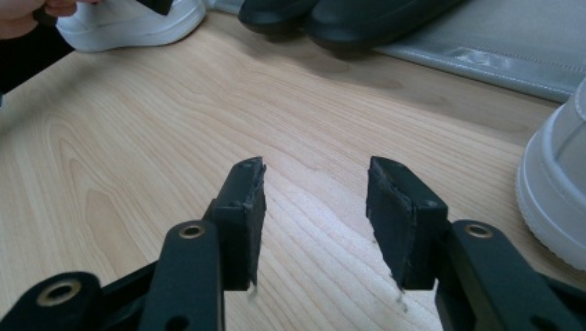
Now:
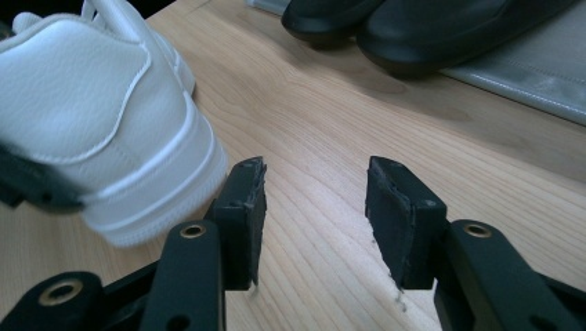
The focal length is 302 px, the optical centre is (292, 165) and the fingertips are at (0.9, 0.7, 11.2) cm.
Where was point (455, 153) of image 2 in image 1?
[390, 114]
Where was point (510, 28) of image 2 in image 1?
[427, 9]
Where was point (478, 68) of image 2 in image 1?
[406, 45]
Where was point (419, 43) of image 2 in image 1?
[354, 24]
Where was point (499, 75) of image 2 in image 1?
[422, 48]
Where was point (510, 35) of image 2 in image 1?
[428, 15]
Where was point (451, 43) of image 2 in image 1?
[379, 23]
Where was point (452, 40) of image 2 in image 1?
[380, 20]
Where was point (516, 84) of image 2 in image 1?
[435, 55]
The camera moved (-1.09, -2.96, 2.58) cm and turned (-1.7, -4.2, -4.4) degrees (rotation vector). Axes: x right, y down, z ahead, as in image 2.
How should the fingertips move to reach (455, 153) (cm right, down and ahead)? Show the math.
In image 1: (390, 114)
Lens distortion: small
Corrected for the turn = (390, 114) rotated by (1.7, 4.2, 4.4) degrees = (420, 112)
Disparity in y = 112 − 153 = -41 px
Pixels from centre = 112 − 165 = -53 px
Depth = (focal length × move down − pixels from centre × move ahead) ÷ disparity = (302 × (-2.96) − (-53) × 2.58) ÷ (-41) = (-893.92 − (-136.74)) ÷ (-41) = -757.18 ÷ (-41) = 18.5 cm
Right of the camera = (x − centre x) × depth ÷ focal length = (455 − 292) × 18.5 ÷ 302 = 10.0 cm
Down from the camera = (y − centre y) × depth ÷ focal length = (153 − 165) × 18.5 ÷ 302 = -0.7 cm
Offset = (right, down, depth) − fingertips = (10.0, -0.7, 18.5) − (0.9, 0.7, 11.2) = (9.1, -1.4, 7.3) cm
Would the fingertips close on that exact spot? no
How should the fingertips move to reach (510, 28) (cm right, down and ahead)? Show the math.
In image 1: (427, 9)
Lens distortion: small
Corrected for the turn = (427, 9) rotated by (1.7, 4.2, 4.4) degrees = (470, 4)
Disparity in x = 470 − 510 = -40 px
Pixels from centre = 470 − 292 = 178 px
Depth = (focal length × move right − pixels from centre × move ahead) ÷ disparity = (302 × (-1.09) − 178 × 2.58) ÷ (-40) = (-329.18 − 459.24) ÷ (-40) = -788.42 ÷ (-40) = 19.7 cm
Right of the camera ≈ 14.4 cm
Down from the camera ≈ -9.1 cm
Offset = (right, down, depth) − fingertips = (14.4, -9.1, 19.7) − (0.9, 0.7, 11.2) = (13.5, -9.8, 8.5) cm
Would the fingertips close on that exact spot? no
